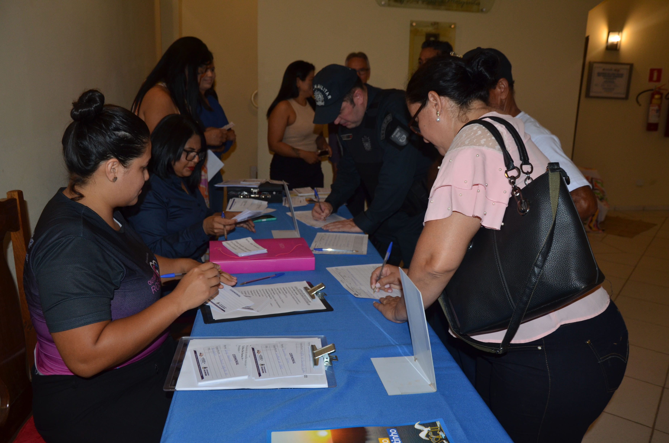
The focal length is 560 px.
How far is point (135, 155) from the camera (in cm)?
128.0
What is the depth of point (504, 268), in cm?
103.1
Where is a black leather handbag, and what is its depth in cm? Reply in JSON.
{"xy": [521, 257], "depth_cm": 100.4}
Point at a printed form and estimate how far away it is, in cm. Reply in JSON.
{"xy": [251, 363], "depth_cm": 112.0}
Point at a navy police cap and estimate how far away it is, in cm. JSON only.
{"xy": [332, 91], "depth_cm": 198.6}
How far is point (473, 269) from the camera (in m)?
1.083
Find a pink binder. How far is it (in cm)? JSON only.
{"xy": [268, 260], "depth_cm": 163.8}
